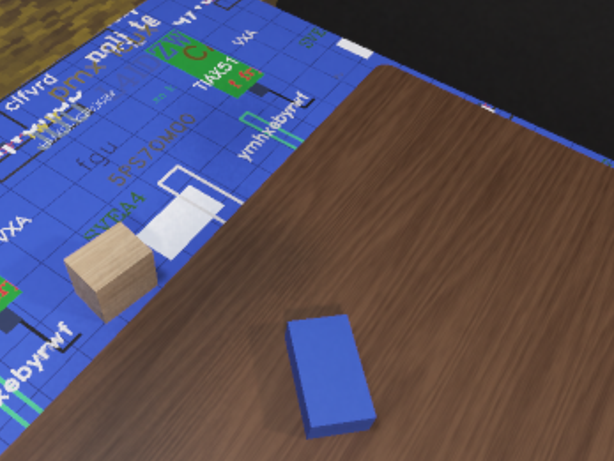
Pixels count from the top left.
I want to know how far the block located at x=328, y=377 is from the camera. Use a full sentence.
The photo places the block located at x=328, y=377 at a depth of 0.347 m.
I want to know how far the block located at x=328, y=377 is from the spot at pixel x=368, y=158. Use a full sentence.
The distance of the block located at x=328, y=377 from the spot at pixel x=368, y=158 is about 0.208 m.
From the camera, how far is the spot at pixel x=186, y=389? Use a full sentence.
Relative to the camera, the spot at pixel x=186, y=389 sits at a depth of 0.353 m.
what depth is the spot at pixel x=82, y=287 at
Use a full sentence.
In camera coordinates, the spot at pixel x=82, y=287 has a depth of 0.359 m.
